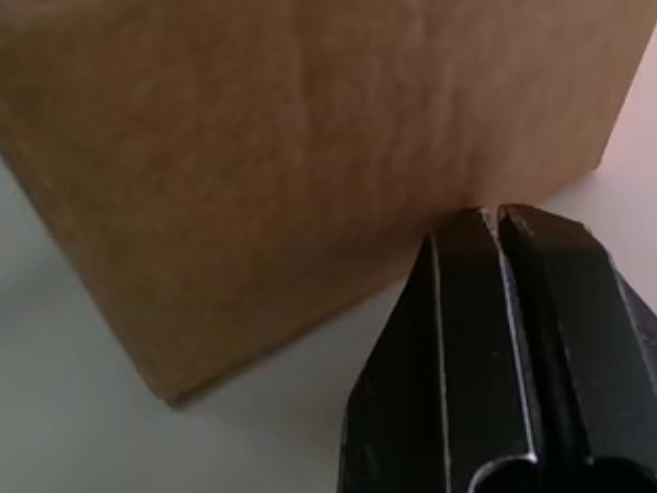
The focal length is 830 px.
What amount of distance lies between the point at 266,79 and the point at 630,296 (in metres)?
0.036

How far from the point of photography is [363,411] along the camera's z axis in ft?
0.212

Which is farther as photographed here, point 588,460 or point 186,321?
point 186,321

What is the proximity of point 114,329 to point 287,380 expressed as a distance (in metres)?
0.027

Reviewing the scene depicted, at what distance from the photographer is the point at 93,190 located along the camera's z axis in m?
0.063

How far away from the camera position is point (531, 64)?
8.1 centimetres

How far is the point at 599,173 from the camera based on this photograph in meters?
0.114

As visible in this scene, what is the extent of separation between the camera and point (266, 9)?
5.8cm

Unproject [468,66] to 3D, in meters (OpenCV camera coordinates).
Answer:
(0.013, -0.017, 0.075)

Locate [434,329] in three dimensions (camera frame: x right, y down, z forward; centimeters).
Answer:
(0.9, 0.7, 6.8)

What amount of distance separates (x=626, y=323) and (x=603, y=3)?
34mm

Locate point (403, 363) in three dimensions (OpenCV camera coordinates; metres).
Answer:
(0.006, 0.009, 0.067)

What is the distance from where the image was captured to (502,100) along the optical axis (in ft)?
0.271

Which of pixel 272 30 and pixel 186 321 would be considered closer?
pixel 272 30

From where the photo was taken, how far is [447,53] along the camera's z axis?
0.071 meters

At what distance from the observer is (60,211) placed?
0.064 meters

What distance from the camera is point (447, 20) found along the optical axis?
0.223 feet

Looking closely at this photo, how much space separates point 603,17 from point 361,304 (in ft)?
0.149
